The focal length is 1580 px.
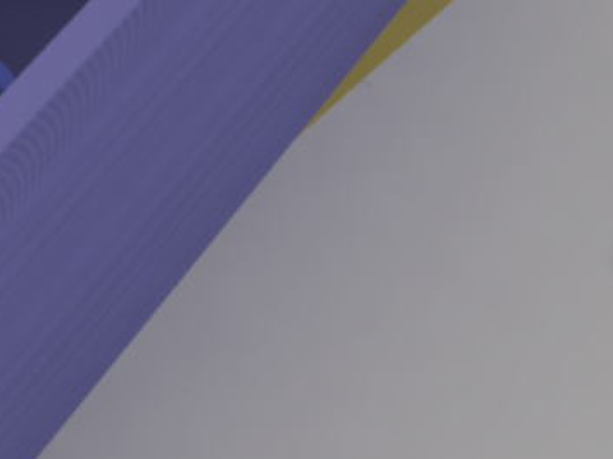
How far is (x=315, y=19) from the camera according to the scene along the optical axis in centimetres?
61.2

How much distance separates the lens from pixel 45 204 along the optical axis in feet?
1.635

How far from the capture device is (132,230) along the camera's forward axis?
22.21 inches

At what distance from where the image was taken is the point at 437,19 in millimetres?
686

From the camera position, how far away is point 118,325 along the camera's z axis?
59.6 centimetres

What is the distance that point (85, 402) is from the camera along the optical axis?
1.981 ft

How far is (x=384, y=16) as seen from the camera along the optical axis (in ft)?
2.219
